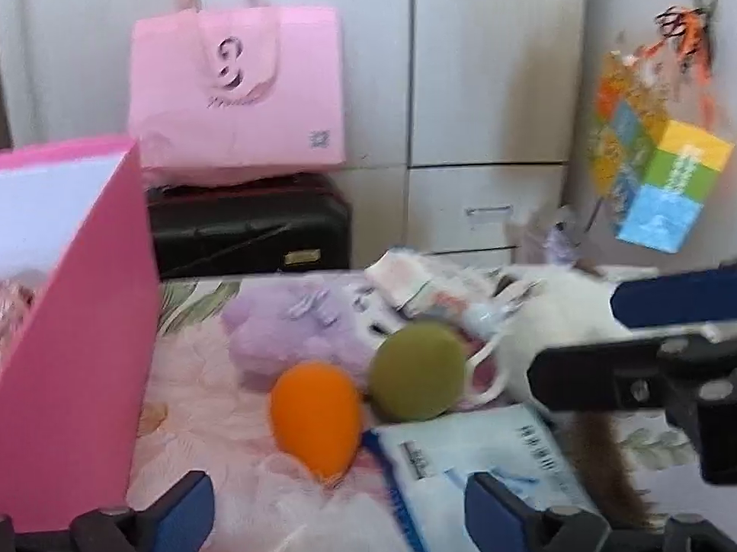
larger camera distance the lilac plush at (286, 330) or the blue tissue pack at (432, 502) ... The lilac plush.
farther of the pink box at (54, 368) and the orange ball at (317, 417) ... The orange ball.
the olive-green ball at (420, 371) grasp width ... 4.2 cm.
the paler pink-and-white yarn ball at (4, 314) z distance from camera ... 25.2 cm.
